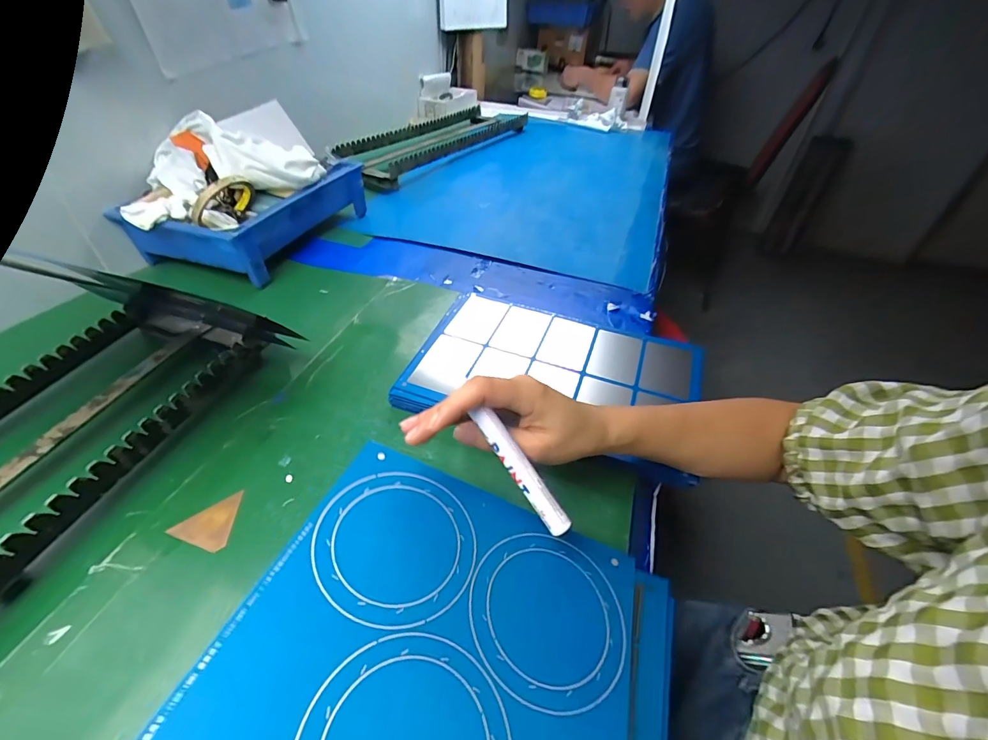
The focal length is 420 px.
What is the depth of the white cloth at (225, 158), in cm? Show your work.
Endpoints: (143, 230), (303, 139)
Real size ≈ 25.9 cm
Apparent size = sqrt((303 - 143)^2 + (230 - 139)^2) = 184 px
Distance from the camera = focal length * real size / apparent size = 420 * 25.9 / 184 = 59.1 cm
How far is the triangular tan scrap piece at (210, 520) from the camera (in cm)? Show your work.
Endpoints: (166, 533), (244, 492)
Real size ≈ 6.8 cm
Apparent size = sqrt((244 - 166)^2 + (533 - 492)^2) = 88 px
Distance from the camera = focal length * real size / apparent size = 420 * 6.8 / 88 = 32.5 cm
